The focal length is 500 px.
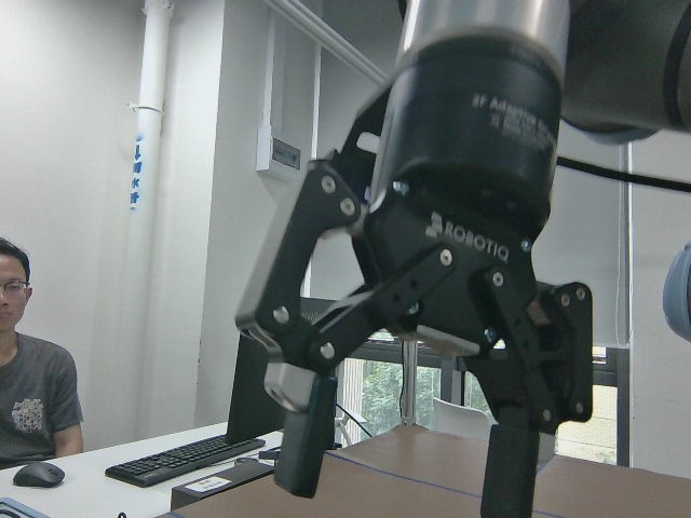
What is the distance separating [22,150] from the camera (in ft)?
7.245

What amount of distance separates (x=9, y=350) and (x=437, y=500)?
4.145 ft

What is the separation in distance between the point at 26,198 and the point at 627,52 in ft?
8.321

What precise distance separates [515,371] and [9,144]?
255.4cm

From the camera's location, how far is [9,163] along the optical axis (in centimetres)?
216.4

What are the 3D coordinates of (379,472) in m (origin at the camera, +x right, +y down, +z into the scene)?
(0.069, 0.427, 1.014)

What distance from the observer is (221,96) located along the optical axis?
2539mm

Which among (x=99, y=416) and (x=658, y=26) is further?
(x=99, y=416)

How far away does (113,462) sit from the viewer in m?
1.177

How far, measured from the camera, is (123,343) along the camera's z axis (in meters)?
2.458

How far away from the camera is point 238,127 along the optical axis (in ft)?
8.619

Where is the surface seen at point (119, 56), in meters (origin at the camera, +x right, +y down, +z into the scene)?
(-1.177, -1.065, 2.603)

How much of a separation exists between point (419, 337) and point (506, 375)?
49 mm

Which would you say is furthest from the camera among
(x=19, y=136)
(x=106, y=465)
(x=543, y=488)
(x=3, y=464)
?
(x=19, y=136)

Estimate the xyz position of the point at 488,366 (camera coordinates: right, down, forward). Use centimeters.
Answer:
(5.7, 4.2, 20.1)

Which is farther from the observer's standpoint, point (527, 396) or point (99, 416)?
point (99, 416)

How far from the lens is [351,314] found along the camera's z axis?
161 millimetres

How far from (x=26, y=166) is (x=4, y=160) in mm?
87

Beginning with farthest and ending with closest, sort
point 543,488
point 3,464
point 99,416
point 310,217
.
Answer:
1. point 99,416
2. point 3,464
3. point 543,488
4. point 310,217

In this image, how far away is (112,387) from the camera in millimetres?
2486

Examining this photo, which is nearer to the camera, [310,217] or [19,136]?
[310,217]

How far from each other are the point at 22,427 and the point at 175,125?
1.696 m

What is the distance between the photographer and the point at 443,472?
103.0cm
